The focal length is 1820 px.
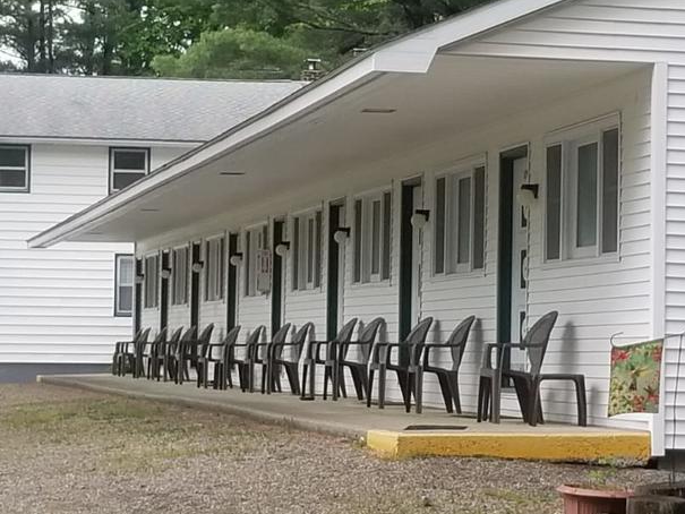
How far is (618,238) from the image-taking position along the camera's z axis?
1336cm

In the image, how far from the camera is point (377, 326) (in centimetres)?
1804

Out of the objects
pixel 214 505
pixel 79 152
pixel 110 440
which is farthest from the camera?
pixel 79 152

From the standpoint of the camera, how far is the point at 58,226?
28.1 metres

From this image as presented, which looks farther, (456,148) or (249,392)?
(249,392)

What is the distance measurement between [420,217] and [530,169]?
2.74m

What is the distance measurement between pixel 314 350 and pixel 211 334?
677 centimetres

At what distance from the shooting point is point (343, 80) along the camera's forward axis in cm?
1309

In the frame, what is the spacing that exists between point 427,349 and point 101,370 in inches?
762

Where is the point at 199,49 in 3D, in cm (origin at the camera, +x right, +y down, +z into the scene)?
(-304, -444, 3898)

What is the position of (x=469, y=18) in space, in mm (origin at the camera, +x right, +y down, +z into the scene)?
(848, -1594, 12146)

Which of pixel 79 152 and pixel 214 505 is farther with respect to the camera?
pixel 79 152

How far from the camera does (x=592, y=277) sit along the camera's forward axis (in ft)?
45.5

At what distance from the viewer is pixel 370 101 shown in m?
14.0

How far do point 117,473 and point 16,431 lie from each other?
190 inches

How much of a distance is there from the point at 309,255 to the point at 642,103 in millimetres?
10007

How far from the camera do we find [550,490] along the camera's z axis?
36.0ft

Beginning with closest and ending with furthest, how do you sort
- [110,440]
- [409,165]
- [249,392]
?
1. [110,440]
2. [409,165]
3. [249,392]

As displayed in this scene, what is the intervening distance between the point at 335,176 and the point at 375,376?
98.0 inches

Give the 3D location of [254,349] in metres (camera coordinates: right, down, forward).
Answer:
(-1.07, 1.12, 22.04)

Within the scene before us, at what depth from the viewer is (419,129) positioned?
54.2ft

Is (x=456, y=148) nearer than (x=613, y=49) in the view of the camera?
No

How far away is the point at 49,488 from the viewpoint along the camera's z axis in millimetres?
11595
